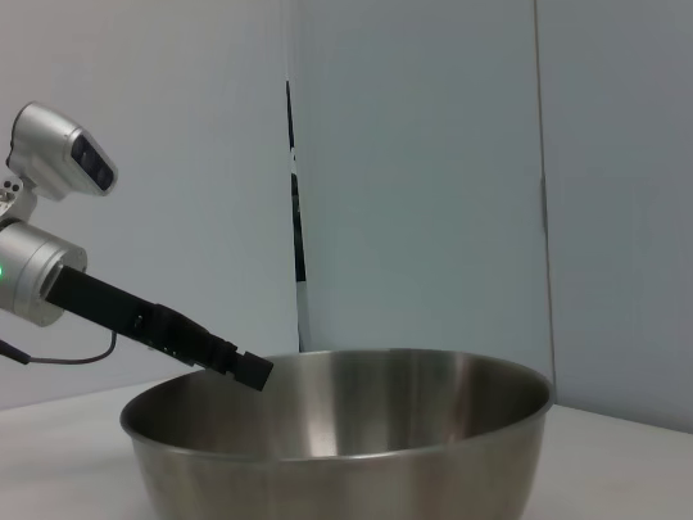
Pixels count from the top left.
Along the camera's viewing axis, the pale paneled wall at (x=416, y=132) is 32.3 in out.
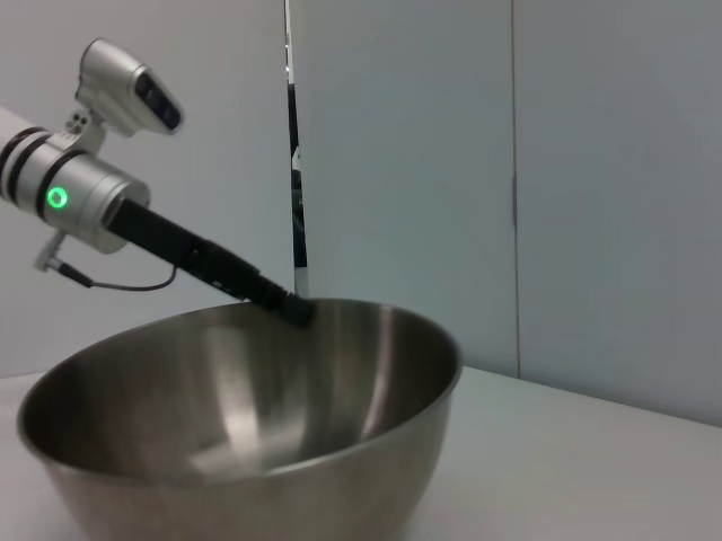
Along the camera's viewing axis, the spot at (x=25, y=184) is 17.6 in out.
